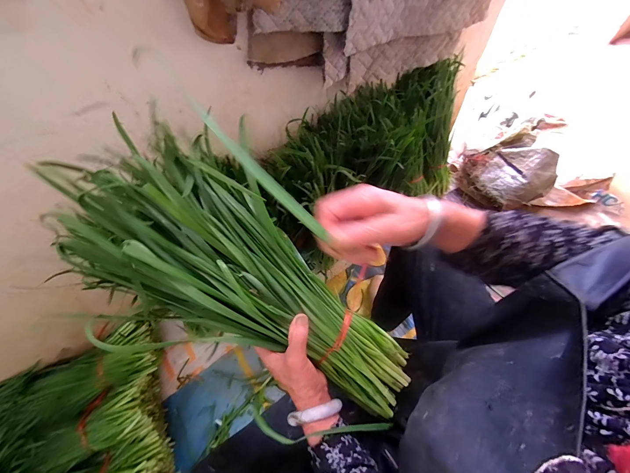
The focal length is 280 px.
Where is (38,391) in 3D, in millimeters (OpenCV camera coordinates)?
(-711, 400, 718)

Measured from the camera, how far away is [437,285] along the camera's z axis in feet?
1.787

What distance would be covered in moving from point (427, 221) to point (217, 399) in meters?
0.819

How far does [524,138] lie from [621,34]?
1569 millimetres

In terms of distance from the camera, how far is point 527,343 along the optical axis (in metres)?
0.265

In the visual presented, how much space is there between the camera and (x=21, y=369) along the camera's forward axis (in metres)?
0.738

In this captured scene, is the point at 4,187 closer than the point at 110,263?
No

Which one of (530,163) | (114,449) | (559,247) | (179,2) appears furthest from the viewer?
(530,163)

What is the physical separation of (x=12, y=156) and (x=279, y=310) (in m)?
0.491

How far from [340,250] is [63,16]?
49.9cm

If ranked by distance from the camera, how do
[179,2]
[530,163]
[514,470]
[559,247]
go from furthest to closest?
[530,163]
[179,2]
[559,247]
[514,470]

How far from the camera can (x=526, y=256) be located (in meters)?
0.320

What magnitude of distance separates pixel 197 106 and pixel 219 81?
66mm

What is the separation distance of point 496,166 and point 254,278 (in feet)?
3.666

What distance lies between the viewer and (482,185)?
3.535 ft

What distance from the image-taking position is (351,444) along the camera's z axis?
328mm

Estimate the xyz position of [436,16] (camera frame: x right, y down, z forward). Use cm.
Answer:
(27.4, -49.7, 63.2)

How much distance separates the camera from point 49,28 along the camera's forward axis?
384 mm

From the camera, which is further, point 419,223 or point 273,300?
point 273,300

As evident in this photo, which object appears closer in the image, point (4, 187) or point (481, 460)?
point (481, 460)

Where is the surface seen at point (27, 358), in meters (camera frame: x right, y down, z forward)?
(-0.765, 0.325, 0.742)

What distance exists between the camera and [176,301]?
1.145ft

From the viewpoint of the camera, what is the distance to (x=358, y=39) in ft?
1.832
